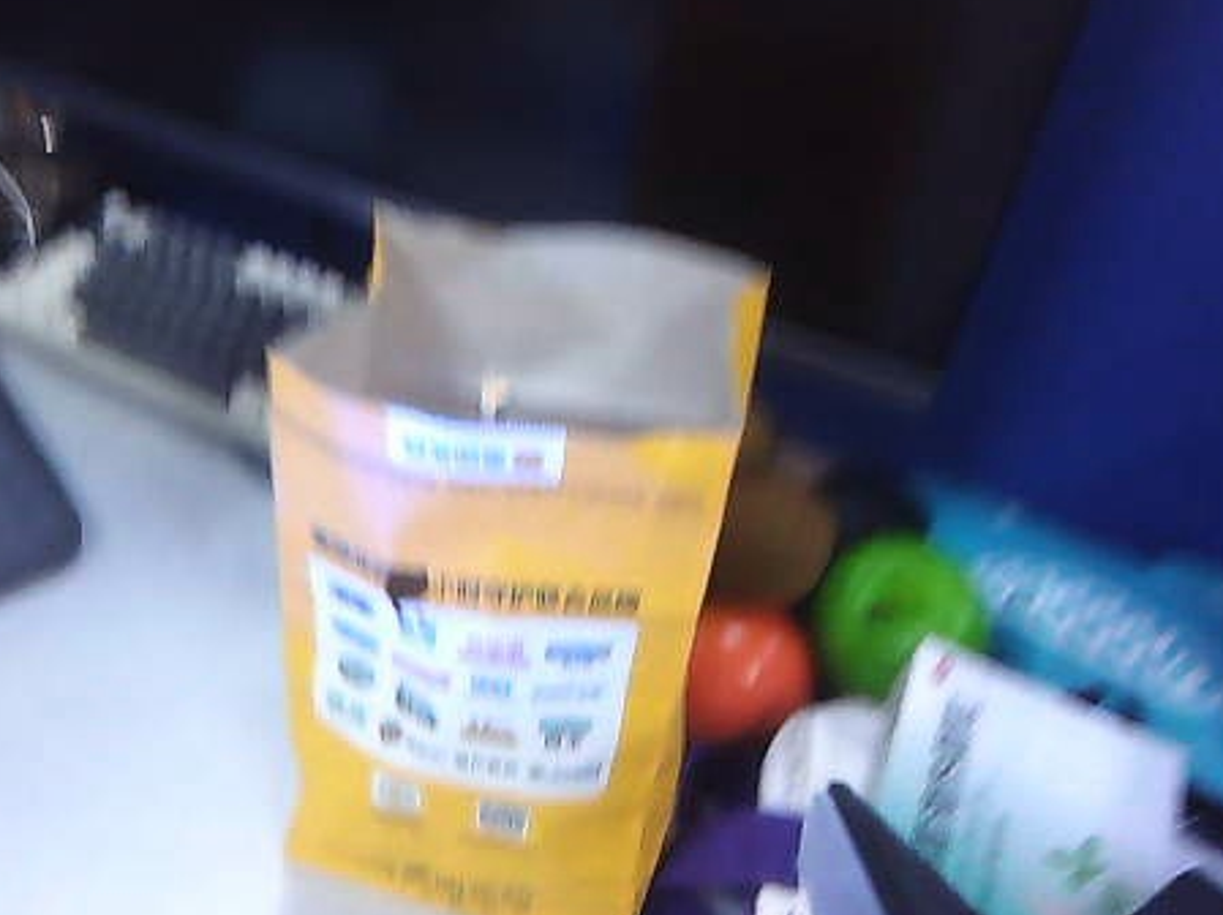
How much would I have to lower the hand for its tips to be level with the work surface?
I'd estimate 41.9 cm.

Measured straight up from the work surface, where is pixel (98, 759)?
Its height is 0.0 cm.

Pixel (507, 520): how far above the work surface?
Its height is 24.2 cm.

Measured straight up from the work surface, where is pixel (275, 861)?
It's 0.0 cm up.

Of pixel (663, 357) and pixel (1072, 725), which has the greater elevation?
It's pixel (663, 357).

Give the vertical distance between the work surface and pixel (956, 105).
It's 31.8 cm up.

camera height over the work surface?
The camera is at 50.4 cm.

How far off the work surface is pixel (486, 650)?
Its height is 18.5 cm.

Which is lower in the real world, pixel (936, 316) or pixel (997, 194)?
It's pixel (936, 316).

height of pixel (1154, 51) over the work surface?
Its height is 32.3 cm.

